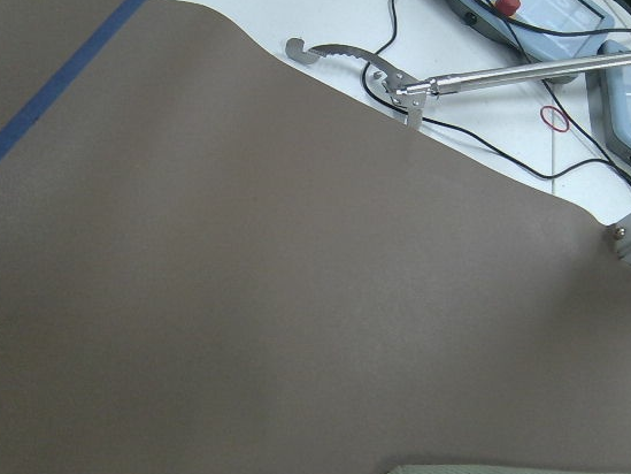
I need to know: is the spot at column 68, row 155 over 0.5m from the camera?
Nope.

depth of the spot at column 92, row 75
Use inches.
About 11.7in.

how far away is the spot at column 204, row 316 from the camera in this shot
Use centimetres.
About 24.8cm.

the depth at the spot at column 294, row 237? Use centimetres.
About 29.1cm.

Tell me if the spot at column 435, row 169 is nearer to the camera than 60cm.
Yep.

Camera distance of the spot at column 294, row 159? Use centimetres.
About 32.1cm.

